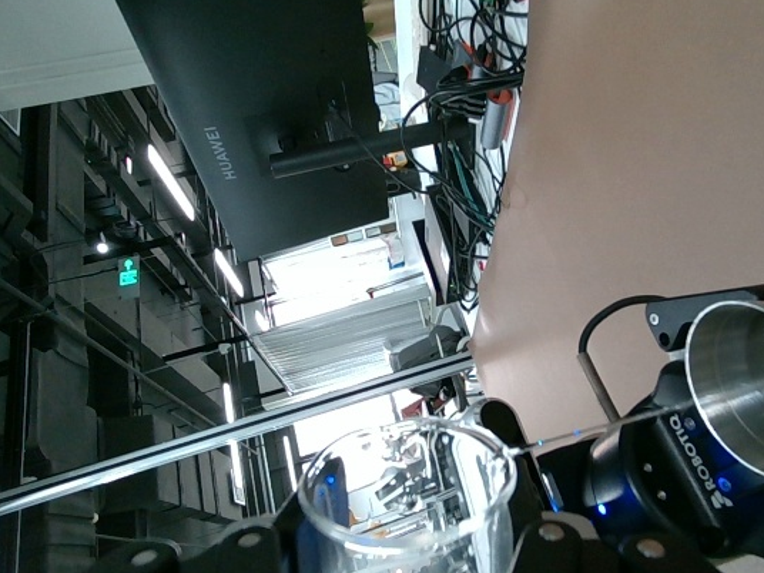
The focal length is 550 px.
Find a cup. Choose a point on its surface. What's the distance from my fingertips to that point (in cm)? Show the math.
Where the fingertips would meet: at (420, 481), depth ≈ 16.4 cm
Cup: at (404, 499), depth ≈ 15.1 cm
Ahead = object depth − fingertip depth = 15.1 − 16.4 = -1.3 cm
Right of the fingertips ≈ -0.4 cm
Down from the fingertips ≈ 0.1 cm
Distance = √(ahead² + right² + down²) = √((-1.3)² + (-0.4)² + 0.1²) = 1.4 cm
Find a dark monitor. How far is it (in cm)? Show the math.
Position in the image: (251, 46)
Edge pixels: (174, 123), (372, 90)
Size in the image = √((372 − 174)² + (123 − 90)²) = 201 px
Physical size ≈ 30.9 cm
Depth = focal length × physical size / size in the image = 550 × 30.9 / 201 = 84.6 cm
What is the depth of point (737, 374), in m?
0.19
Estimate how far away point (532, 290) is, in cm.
79.3
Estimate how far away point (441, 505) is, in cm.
15.0
